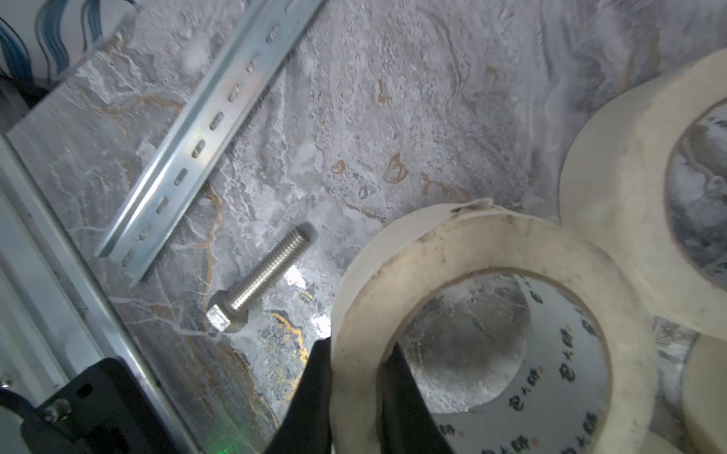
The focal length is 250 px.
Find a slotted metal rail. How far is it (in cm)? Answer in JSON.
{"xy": [204, 129], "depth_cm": 15.2}
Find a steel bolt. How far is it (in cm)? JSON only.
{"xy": [255, 279], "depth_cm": 14.1}
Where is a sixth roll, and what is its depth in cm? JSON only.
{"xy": [453, 251], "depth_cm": 7.1}
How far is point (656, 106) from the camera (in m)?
0.105
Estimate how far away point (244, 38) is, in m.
0.151
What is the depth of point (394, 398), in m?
0.068
